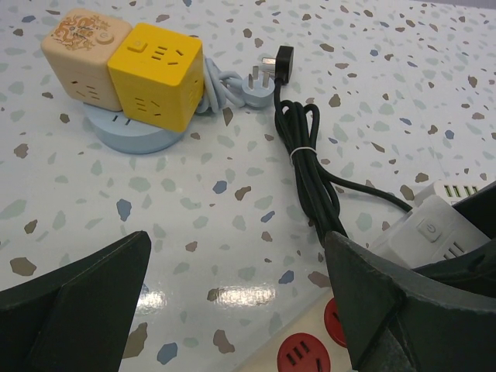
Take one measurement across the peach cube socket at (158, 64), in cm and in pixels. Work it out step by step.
Real span ≈ 8.1 cm
Edge pixels: (142, 122), (169, 30)
Span in the image = sqrt((169 - 142)^2 + (122 - 30)^2) = 96 px
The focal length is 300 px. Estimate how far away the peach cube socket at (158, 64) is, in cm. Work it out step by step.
Depth = focal length * real span / span in the image = 300 * 8.1 / 96 = 25.3 cm
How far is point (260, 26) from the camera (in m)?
0.423
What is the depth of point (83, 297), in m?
0.089
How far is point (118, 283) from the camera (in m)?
0.112
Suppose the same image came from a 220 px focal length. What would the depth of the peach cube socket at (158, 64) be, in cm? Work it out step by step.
Depth = focal length * real span / span in the image = 220 * 8.1 / 96 = 18.6 cm
